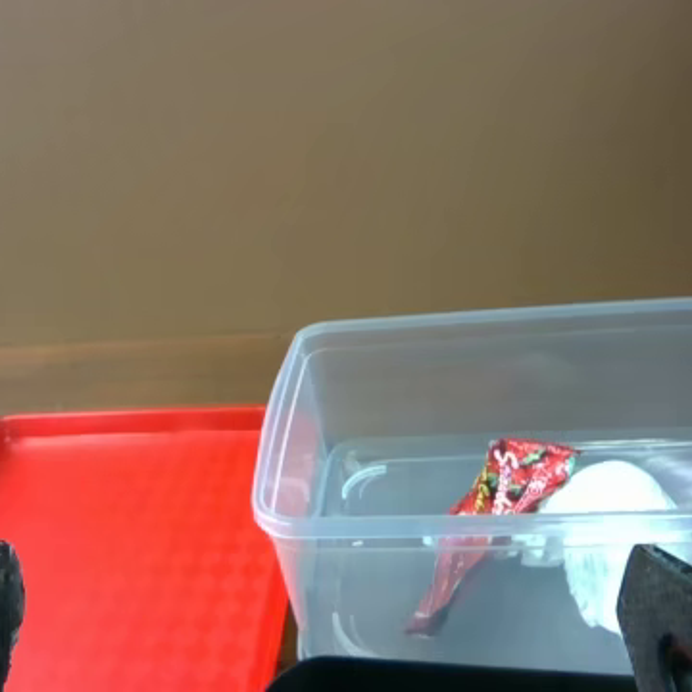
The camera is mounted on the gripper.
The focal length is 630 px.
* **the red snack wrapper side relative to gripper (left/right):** Right
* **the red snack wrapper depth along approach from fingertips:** 21.4cm
